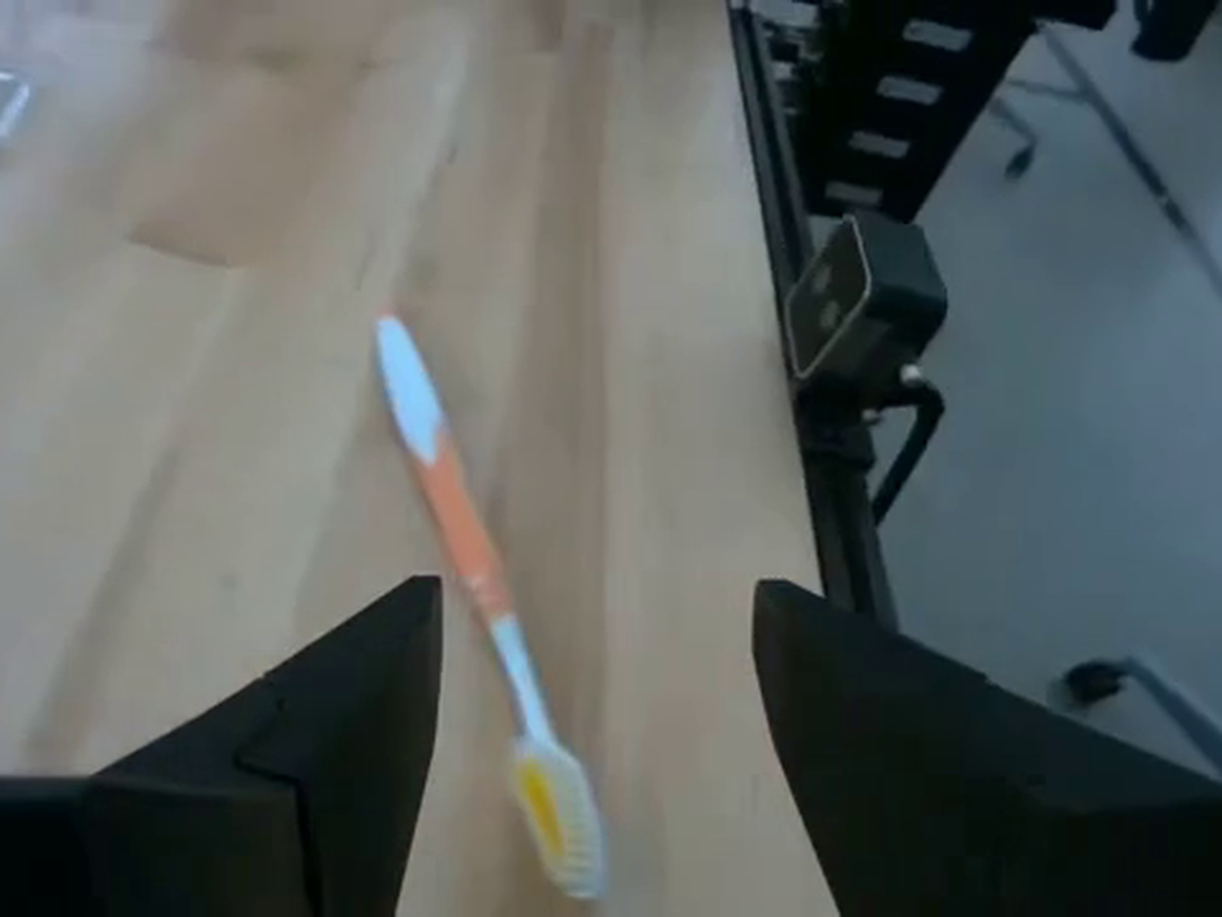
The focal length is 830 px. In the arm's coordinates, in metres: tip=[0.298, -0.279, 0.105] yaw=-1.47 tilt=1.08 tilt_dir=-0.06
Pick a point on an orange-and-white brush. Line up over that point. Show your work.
Orange-and-white brush: pixel (474, 584)
Spot straight below the gripper: (451, 824)
Error right in the picture: about 0.002 m
Error up in the picture: about 0.059 m
Picture right, in the arm's axes = (cos(yaw), sin(yaw)) = (cos(-1.47), sin(-1.47)) = (0.101, -0.995)
Picture up, in the arm's axes = (-sin(yaw), cos(yaw)) = (0.995, 0.101)
Move = error right * picture right + error up * picture up = 0.002 * (0.101, -0.995) + 0.059 * (0.995, 0.101) = (0.059, 0.004) m
Goal = tip + move = (0.298, -0.279) + (0.059, 0.004) = (0.357, -0.275) m
Length of the move = sqrt(0.059^2 + 0.004^2) = 0.059 m
Lined up already (within 0.02 m)? 0.059 >= 0.02, so no
